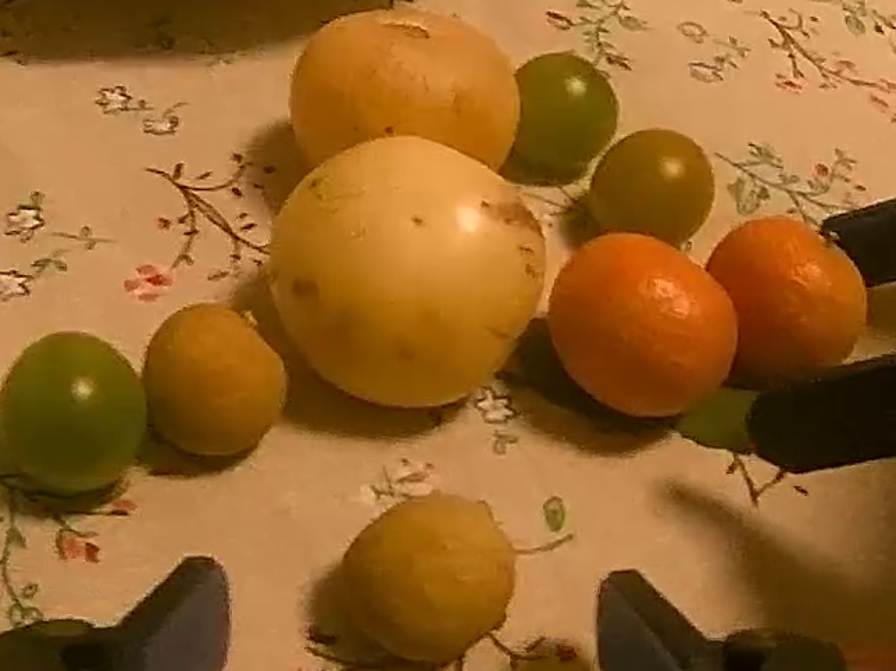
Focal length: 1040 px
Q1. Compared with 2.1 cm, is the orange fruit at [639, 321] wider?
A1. yes

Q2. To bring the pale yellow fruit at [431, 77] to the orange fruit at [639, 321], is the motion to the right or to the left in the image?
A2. right

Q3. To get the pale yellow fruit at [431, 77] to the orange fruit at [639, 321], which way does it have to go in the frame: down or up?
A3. down

